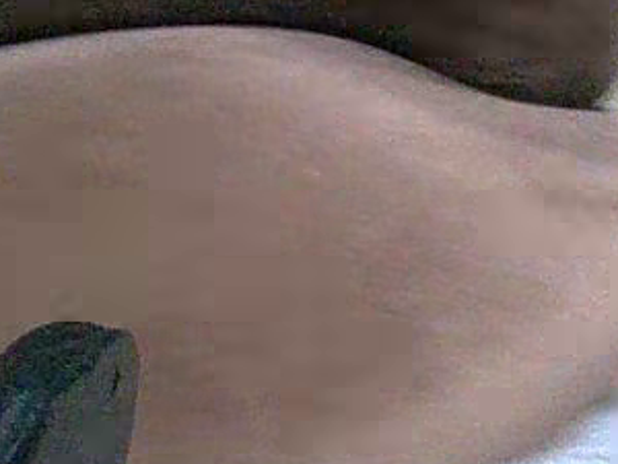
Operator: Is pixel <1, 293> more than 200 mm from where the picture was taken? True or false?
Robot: True
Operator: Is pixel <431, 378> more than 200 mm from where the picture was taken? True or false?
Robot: True
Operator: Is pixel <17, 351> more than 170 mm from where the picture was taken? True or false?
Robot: False
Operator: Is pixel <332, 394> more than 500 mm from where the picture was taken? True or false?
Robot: False
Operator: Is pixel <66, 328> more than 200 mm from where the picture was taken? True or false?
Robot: False
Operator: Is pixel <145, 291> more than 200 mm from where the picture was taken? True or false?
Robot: True
